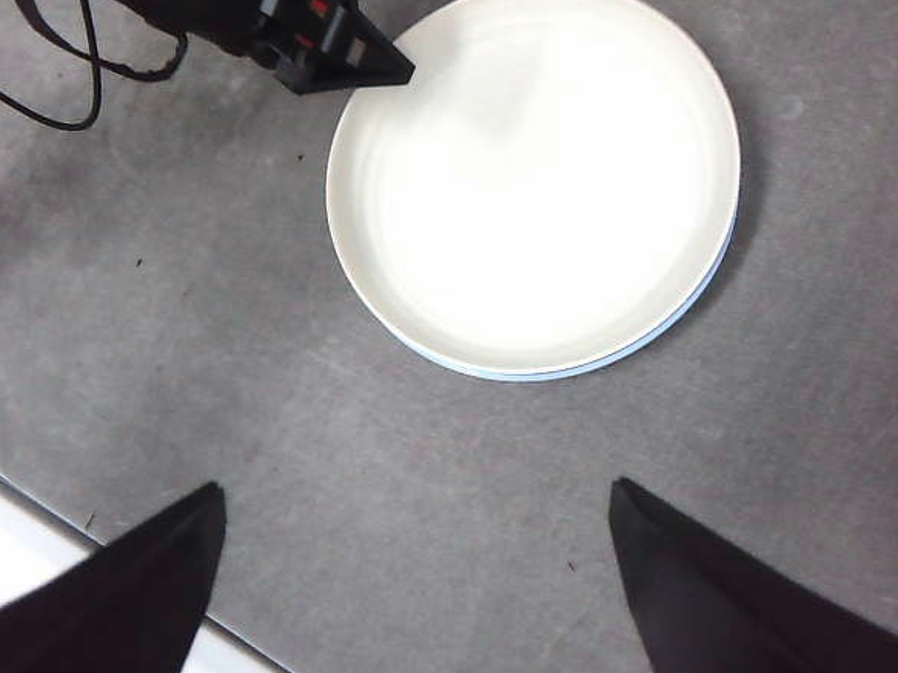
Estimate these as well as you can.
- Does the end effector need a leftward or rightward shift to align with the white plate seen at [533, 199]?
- right
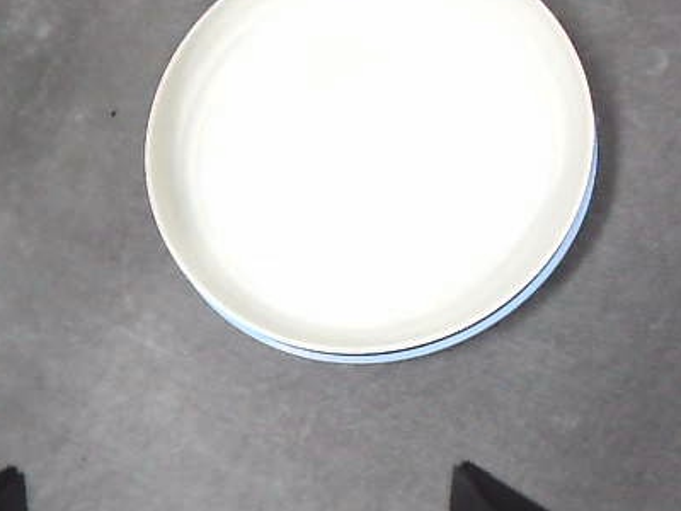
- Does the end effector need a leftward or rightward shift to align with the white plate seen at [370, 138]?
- right
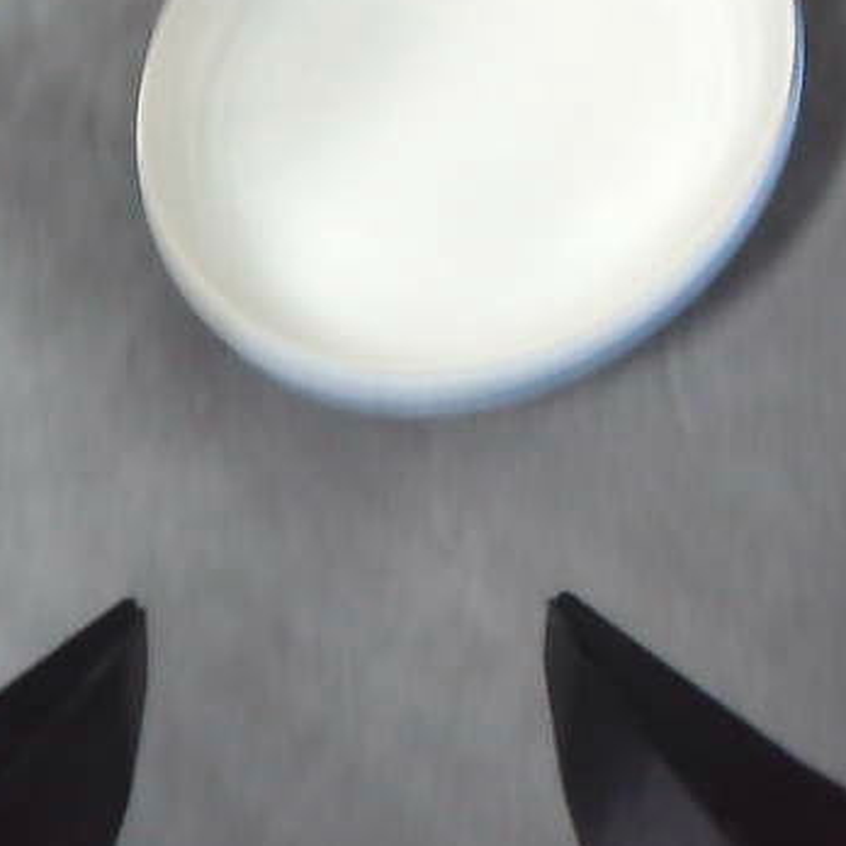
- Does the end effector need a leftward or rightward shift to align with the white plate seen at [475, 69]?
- right
